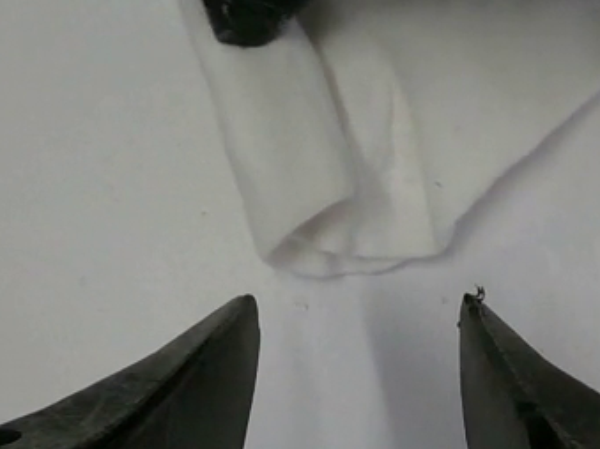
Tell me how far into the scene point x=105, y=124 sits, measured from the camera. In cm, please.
21.3cm.
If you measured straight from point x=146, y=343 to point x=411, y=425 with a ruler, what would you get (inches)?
3.5in.
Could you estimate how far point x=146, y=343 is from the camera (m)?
0.228m.
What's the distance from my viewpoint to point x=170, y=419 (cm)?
9.3cm.
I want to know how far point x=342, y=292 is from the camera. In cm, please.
20.9cm.
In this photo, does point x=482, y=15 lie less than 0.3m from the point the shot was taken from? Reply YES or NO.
YES.
